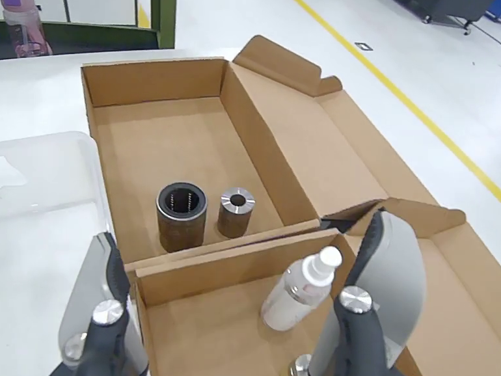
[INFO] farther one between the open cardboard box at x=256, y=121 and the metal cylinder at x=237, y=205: the open cardboard box
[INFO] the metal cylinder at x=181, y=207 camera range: 0.344 m
